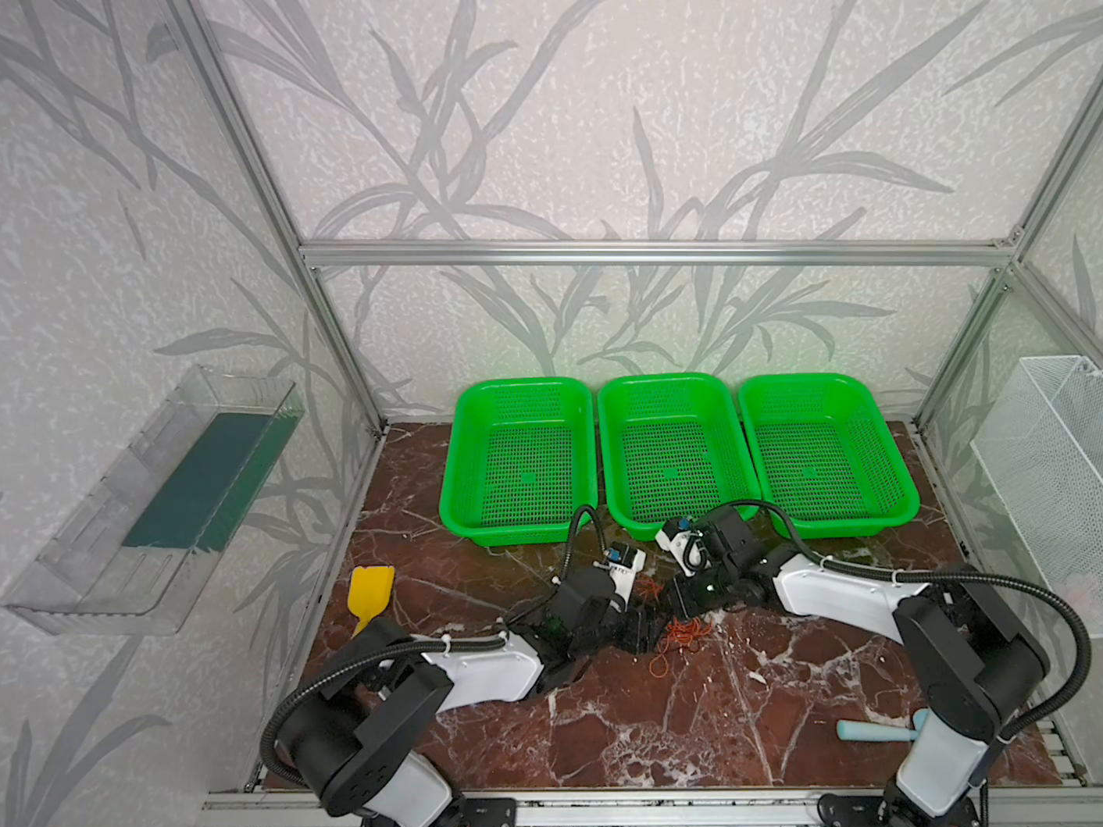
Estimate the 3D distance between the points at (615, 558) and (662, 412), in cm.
52.0
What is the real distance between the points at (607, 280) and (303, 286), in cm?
52.2
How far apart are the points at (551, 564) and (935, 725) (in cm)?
63.8
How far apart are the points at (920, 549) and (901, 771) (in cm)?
48.9
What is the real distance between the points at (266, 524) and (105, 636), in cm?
30.0
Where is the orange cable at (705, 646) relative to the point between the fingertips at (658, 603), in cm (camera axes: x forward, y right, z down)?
0.6, 7.7, 7.0
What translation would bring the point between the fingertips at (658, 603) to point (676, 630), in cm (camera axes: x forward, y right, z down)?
-1.2, 2.9, 4.0
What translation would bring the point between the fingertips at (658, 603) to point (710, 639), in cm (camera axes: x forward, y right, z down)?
1.2, 8.5, 6.2
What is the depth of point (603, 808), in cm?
78.2
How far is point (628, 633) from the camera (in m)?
0.793
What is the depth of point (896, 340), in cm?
114.3
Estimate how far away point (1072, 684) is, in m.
0.480
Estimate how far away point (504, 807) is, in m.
0.762
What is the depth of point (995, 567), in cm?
106.5
